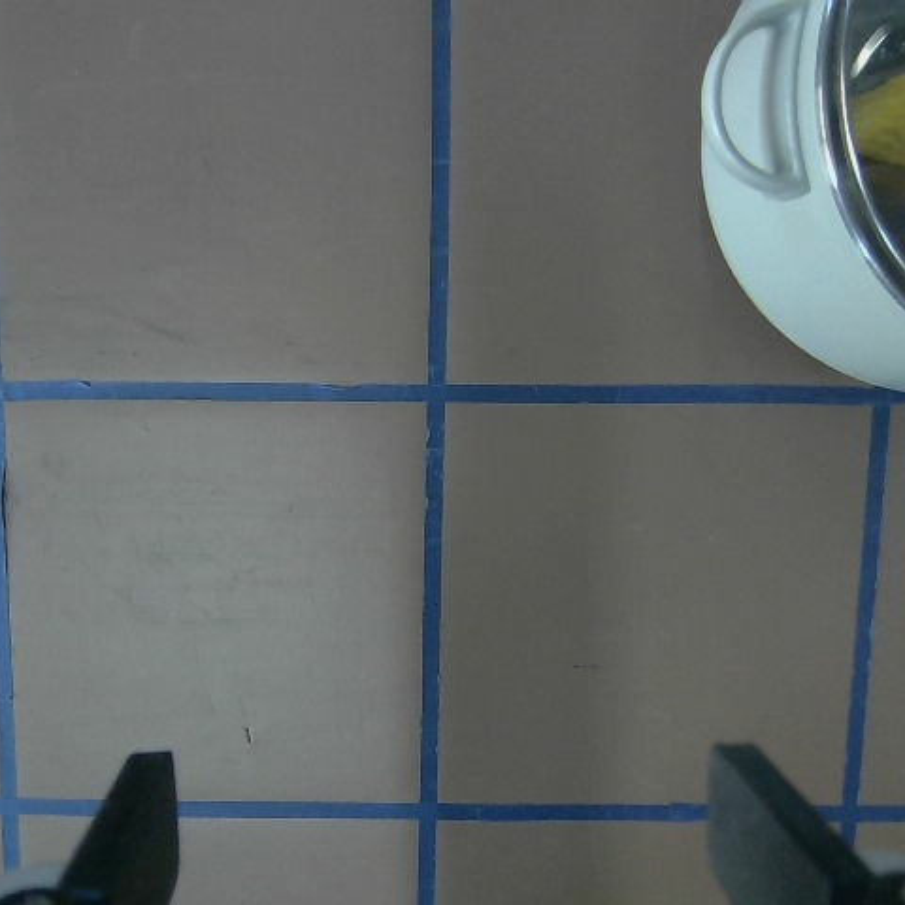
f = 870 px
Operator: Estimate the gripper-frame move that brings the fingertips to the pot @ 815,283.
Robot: right 7.1 in, up 4.3 in, forward 8.8 in
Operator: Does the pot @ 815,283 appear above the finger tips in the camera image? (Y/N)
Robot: Y
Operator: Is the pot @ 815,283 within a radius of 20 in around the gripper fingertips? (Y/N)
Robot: Y
